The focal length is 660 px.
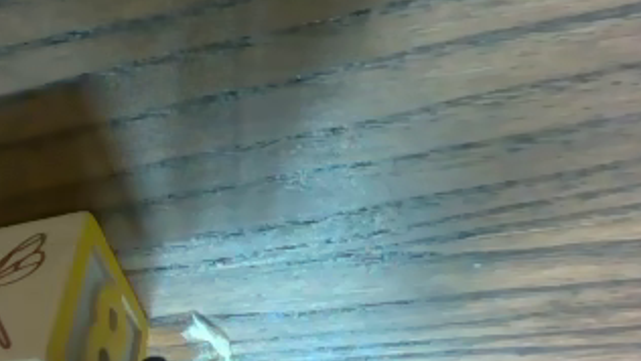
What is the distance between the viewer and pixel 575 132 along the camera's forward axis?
101 mm

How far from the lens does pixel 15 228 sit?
0.100m

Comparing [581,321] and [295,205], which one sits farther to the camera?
[581,321]

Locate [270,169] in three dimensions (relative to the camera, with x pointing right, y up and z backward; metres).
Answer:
(-0.008, 0.002, -0.100)

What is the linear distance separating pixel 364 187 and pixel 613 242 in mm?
44

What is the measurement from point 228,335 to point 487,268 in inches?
1.87

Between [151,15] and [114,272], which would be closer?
[151,15]

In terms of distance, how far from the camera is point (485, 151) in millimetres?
102

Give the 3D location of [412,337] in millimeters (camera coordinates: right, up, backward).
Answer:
(16, -29, -126)

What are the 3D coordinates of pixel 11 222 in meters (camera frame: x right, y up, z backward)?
(-0.050, -0.007, -0.101)

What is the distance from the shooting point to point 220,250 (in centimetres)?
10.9

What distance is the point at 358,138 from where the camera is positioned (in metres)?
0.098

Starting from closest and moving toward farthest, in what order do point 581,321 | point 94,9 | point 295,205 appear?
point 94,9, point 295,205, point 581,321

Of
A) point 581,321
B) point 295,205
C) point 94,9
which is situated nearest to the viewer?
point 94,9

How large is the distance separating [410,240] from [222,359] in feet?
0.144

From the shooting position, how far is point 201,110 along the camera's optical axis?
9.2 cm

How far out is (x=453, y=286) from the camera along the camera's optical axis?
4.67 inches

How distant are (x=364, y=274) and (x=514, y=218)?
2.6 cm

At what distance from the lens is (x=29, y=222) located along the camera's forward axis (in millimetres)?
101

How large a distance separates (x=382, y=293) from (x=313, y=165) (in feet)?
0.101

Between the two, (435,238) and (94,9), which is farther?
(435,238)

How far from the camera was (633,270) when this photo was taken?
12.0 cm

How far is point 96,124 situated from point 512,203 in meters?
0.065
